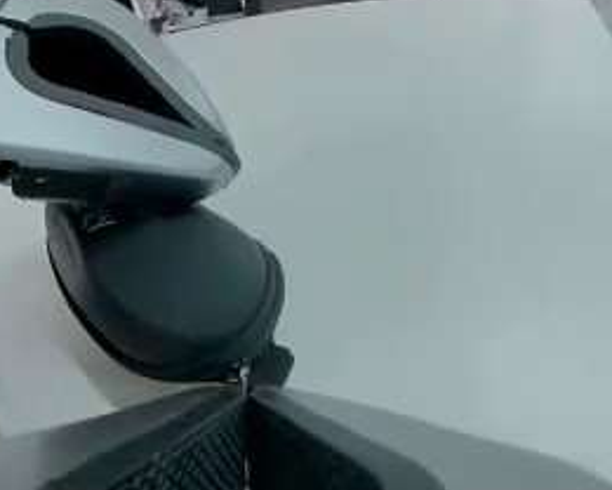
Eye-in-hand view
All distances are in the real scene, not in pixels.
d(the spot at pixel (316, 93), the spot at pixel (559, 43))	9.0 inches
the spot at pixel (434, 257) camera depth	6.3 inches
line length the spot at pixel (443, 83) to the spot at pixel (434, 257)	6.7 inches
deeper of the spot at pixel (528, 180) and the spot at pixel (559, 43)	The spot at pixel (559, 43)
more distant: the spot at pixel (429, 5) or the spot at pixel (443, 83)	The spot at pixel (429, 5)
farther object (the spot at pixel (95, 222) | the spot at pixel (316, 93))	The spot at pixel (316, 93)
